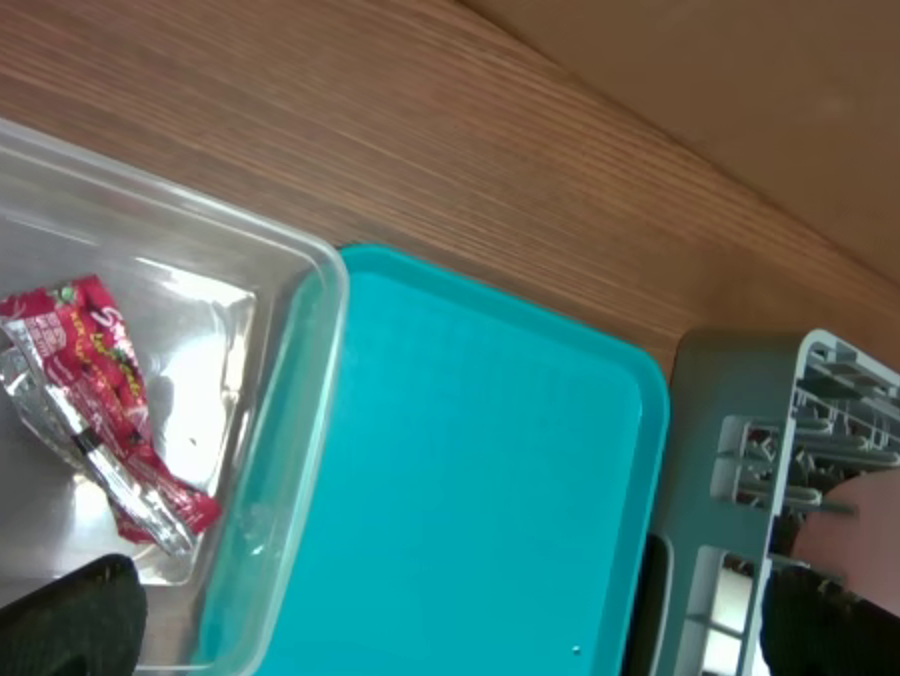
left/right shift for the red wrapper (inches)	6.8 left
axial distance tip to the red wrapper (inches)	7.6
